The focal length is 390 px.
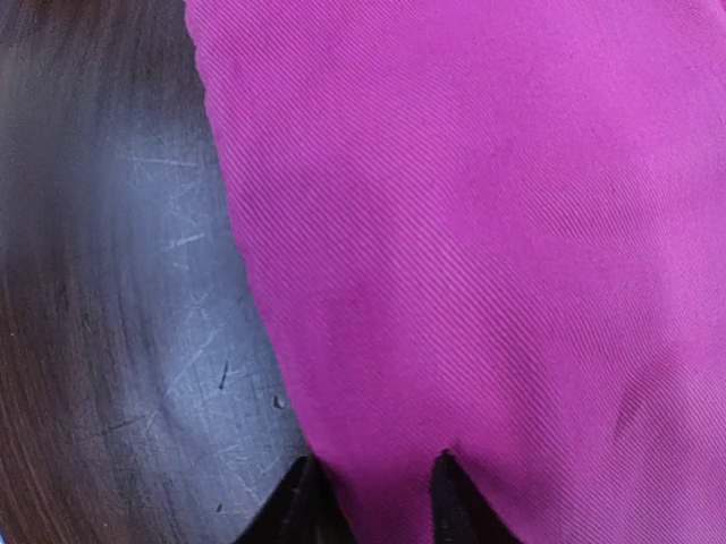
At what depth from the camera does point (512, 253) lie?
0.300 feet

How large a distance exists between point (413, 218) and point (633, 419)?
0.09 m

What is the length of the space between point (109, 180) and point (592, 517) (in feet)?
0.60

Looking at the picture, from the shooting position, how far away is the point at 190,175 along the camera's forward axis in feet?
0.33

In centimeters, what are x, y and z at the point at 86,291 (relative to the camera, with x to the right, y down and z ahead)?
(-8.9, 0.7, 9.9)

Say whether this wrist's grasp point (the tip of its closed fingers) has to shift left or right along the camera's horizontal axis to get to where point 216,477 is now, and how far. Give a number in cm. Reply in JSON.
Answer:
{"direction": "left", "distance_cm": 4.6}

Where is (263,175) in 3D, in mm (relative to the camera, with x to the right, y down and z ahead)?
(-27, -24, 95)

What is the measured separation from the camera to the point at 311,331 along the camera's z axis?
0.298 ft

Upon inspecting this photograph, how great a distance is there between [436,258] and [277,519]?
2.65 inches

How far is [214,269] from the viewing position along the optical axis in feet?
0.32

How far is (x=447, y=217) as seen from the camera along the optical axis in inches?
3.64

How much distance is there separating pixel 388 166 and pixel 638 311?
0.08 metres

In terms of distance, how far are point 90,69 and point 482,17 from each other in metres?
0.14

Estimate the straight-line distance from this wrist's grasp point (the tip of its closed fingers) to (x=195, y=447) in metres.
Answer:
0.05

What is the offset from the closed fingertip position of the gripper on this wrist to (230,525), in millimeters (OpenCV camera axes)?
(-43, 22, 0)

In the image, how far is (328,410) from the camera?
0.09 m

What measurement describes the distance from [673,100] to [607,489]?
132 millimetres

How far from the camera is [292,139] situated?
96mm

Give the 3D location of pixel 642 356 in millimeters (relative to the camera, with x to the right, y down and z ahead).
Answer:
(81, 26, 92)

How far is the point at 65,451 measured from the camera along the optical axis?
9.4cm

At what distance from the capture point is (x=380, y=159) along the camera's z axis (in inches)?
3.76

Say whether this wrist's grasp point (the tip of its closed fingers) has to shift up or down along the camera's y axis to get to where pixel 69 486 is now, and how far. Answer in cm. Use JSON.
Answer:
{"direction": "down", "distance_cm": 2.3}
